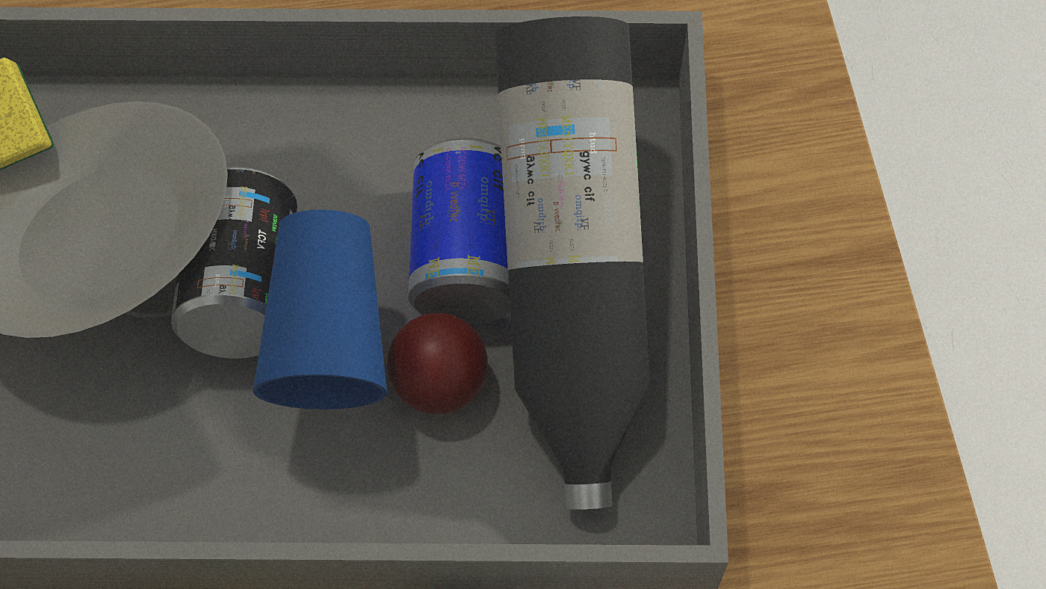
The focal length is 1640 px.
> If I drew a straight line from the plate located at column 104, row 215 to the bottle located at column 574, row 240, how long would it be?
327 mm
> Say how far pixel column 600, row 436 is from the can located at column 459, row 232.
165 mm
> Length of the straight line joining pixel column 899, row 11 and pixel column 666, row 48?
1022 mm
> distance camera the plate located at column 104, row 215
1108 mm
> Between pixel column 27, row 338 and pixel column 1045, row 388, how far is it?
1214 mm
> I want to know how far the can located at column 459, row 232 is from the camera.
1079 mm
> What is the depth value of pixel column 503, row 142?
1058 mm
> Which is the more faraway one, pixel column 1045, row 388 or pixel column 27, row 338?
pixel column 1045, row 388
